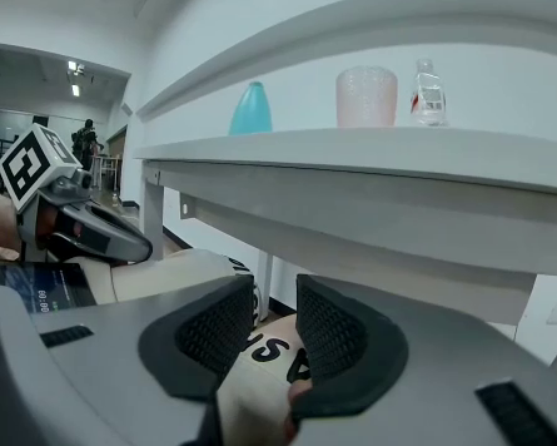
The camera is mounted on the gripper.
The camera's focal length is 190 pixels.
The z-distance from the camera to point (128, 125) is 2.370 m.
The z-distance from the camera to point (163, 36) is 1.596 m.
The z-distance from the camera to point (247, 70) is 0.954 m.
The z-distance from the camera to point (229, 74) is 1.053 m.
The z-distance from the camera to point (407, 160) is 0.080 m.
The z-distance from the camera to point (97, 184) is 3.201 m.
